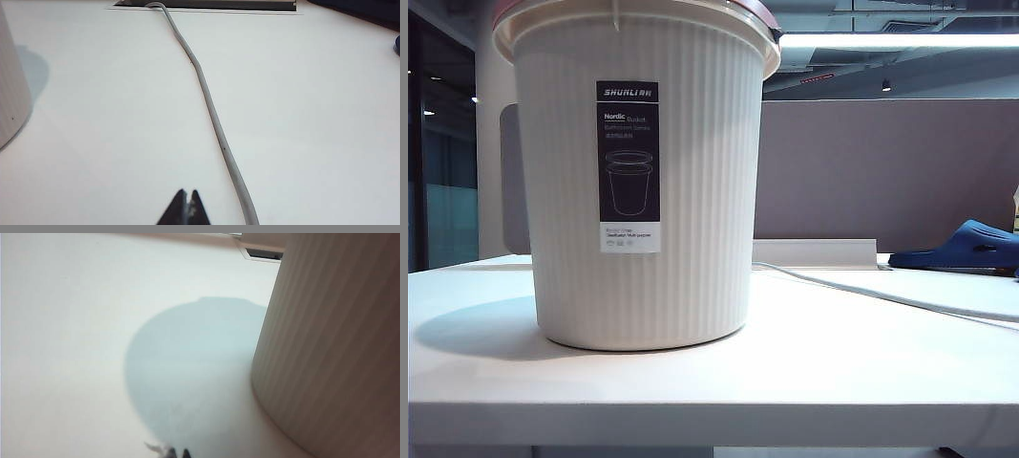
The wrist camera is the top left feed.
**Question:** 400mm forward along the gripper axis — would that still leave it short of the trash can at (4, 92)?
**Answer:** No

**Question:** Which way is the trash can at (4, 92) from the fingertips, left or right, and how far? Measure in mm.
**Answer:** 196 to the left

